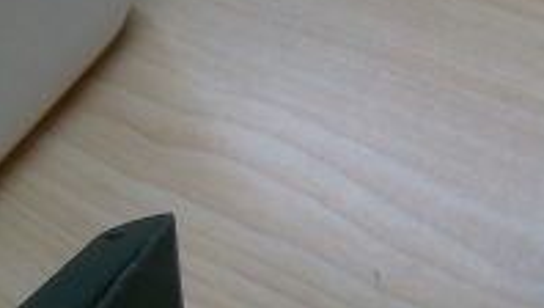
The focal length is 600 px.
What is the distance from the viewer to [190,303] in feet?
0.630

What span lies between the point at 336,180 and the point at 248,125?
42 mm

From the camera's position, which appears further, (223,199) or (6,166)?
(6,166)

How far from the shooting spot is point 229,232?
202 mm

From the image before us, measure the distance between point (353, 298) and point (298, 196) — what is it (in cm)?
4.1

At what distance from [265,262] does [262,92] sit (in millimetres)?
69

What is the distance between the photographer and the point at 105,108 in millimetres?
247

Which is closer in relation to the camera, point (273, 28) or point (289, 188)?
point (289, 188)

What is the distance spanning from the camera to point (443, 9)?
0.230 meters

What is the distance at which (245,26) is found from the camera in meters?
0.251

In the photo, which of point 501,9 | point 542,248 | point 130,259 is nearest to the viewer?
point 130,259

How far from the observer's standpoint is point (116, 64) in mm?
258

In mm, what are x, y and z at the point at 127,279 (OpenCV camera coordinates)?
(-19, 16, 80)

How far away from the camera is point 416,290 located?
0.174 meters

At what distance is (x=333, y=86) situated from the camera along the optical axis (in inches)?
8.78

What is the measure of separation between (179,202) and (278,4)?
9.4 centimetres

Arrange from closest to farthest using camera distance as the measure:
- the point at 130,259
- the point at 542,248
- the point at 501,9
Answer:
the point at 130,259 < the point at 542,248 < the point at 501,9

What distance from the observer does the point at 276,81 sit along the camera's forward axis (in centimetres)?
23.1

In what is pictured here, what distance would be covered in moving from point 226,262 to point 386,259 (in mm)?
52

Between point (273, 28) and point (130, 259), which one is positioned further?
point (273, 28)

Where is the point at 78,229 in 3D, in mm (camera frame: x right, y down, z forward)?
(-67, 27, 219)

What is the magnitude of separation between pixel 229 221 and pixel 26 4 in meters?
0.095

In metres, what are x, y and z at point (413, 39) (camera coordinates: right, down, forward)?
(0.054, -0.043, 0.225)
